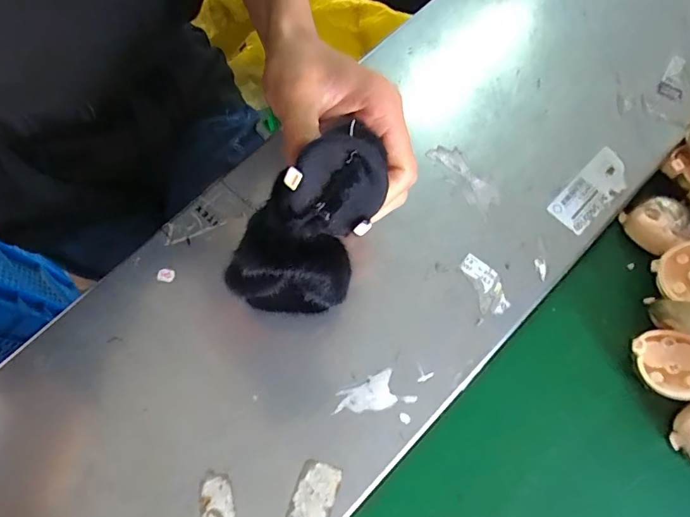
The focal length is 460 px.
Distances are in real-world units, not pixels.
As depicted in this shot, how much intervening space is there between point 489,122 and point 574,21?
134 mm

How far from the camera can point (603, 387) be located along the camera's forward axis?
0.36 metres

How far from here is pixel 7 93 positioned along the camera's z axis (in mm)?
300

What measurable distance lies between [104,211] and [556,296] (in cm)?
41.4

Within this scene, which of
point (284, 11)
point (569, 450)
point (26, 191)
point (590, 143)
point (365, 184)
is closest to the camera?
point (365, 184)

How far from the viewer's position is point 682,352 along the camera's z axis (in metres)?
0.35

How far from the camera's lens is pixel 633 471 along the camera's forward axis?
0.34 meters

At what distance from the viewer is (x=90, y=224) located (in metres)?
0.43

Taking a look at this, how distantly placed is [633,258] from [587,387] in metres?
0.11

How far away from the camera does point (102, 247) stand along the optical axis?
17.46 inches

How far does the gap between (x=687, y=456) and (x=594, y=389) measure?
6.9 centimetres

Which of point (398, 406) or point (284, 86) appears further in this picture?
point (398, 406)

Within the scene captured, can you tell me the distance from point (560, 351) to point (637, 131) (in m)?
0.19

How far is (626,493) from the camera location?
0.34 metres

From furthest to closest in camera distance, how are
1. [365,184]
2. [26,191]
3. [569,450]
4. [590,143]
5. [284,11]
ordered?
[26,191]
[590,143]
[569,450]
[284,11]
[365,184]

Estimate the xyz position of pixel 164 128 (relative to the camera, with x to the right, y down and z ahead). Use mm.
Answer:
(-177, -127, 437)

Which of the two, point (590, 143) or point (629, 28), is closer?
point (590, 143)

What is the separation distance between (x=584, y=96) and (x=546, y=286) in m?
0.18

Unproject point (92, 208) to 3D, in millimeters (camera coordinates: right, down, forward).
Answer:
(-246, -49, 427)

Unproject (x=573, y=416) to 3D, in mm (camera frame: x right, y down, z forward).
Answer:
(169, 118, 353)

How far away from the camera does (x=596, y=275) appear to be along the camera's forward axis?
38.6 cm

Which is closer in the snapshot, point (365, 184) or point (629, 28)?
point (365, 184)

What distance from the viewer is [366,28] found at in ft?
1.67
